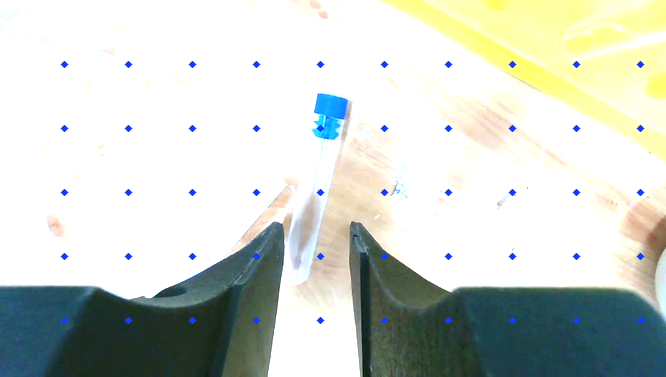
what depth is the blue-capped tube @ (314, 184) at 15.0 centimeters
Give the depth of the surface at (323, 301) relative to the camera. 16.1 centimeters
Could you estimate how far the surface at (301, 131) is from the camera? 14.6 centimeters
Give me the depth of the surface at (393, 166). 14.5 centimeters
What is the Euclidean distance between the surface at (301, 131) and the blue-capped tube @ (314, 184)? 2.4 centimeters
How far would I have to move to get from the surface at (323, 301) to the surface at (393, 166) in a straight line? 7.2 centimeters
